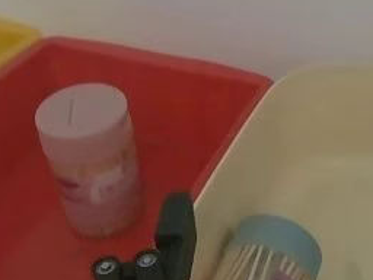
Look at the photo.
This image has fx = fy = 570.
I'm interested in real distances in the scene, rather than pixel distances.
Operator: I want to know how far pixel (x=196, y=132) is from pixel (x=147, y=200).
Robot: About 5.7 centimeters
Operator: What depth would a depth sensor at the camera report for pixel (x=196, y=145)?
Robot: About 40.4 centimeters
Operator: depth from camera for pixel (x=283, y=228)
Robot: About 28.3 centimeters
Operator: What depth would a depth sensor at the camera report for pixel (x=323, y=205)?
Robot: About 33.9 centimeters
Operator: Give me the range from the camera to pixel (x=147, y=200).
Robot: About 37.7 centimeters
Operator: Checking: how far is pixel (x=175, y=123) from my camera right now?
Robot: About 40.3 centimeters
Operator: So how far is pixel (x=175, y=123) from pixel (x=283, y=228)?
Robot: About 14.3 centimeters
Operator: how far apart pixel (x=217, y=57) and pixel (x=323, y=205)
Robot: About 16.2 centimeters
